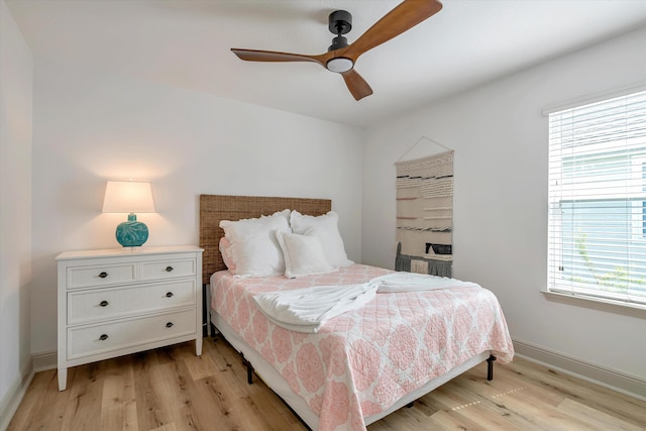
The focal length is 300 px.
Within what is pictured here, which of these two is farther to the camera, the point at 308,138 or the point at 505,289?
the point at 308,138

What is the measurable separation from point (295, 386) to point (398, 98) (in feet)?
9.19

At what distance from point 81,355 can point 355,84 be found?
272 centimetres

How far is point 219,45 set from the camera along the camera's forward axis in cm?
212

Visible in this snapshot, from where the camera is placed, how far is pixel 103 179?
2.55 m

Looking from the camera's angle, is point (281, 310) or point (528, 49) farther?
point (528, 49)

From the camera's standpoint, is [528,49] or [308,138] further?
[308,138]

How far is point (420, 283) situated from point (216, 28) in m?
2.25

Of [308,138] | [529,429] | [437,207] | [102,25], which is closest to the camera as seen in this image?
[529,429]

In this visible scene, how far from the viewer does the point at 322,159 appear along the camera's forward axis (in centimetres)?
385

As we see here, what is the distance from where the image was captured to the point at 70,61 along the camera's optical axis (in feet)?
7.85

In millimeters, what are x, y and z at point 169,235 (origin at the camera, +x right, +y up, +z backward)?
(-1464, -192, -2809)

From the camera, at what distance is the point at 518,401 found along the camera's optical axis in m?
1.88

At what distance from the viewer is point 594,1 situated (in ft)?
5.53

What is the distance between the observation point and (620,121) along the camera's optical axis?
2041 mm

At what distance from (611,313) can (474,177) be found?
1420 millimetres

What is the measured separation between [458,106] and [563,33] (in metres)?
1.05

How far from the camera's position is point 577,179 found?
2.23 meters

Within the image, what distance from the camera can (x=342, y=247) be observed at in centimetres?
321

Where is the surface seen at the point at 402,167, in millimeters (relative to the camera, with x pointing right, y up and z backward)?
(960, 587, -3578)

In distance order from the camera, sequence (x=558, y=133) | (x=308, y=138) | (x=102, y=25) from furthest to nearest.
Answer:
(x=308, y=138) → (x=558, y=133) → (x=102, y=25)

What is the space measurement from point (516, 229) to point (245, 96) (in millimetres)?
2857

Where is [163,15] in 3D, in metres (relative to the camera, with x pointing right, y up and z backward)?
(-0.98, 1.22, -1.81)
